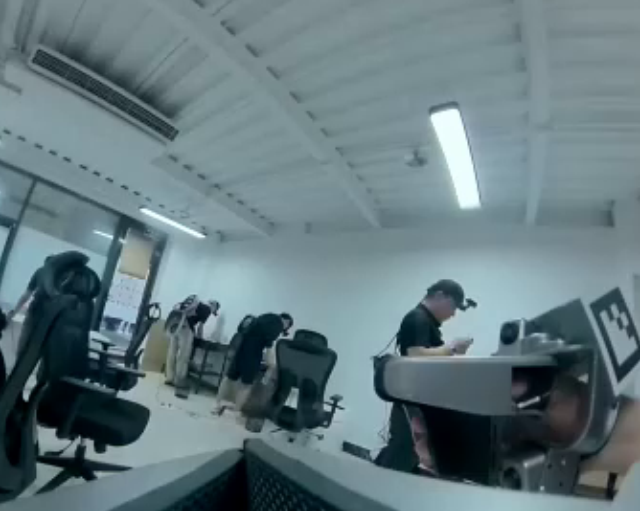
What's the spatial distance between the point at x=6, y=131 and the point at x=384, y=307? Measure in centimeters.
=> Around 538.7 cm, point to point.
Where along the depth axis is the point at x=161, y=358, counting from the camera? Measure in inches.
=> I'd estimate 154.6 in.
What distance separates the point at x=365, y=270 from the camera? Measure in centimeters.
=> 369.9 cm.
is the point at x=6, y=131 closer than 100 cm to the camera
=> No.
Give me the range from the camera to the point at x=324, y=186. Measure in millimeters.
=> Depth: 3408 mm.
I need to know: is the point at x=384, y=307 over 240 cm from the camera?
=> Yes.
